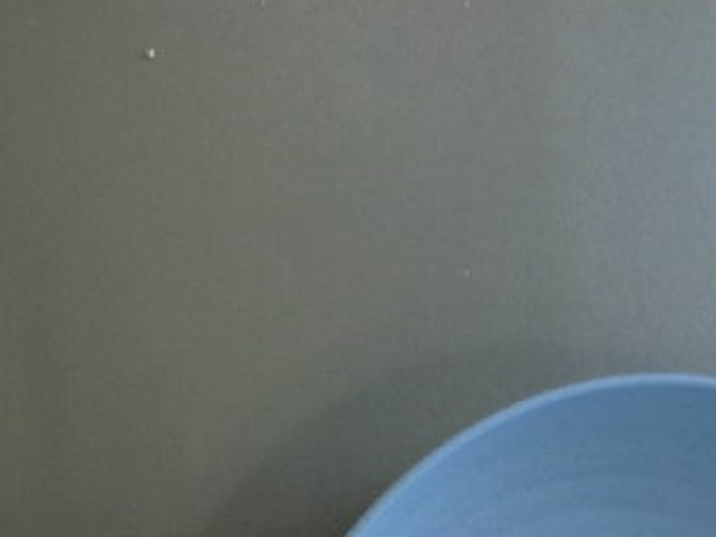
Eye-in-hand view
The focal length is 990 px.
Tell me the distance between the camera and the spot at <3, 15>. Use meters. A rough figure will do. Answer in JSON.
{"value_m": 0.24}
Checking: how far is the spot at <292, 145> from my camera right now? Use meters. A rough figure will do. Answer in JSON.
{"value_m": 0.26}
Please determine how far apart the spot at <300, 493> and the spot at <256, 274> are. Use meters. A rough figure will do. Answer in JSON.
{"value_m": 0.06}
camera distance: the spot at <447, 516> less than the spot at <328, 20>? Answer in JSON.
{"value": true}
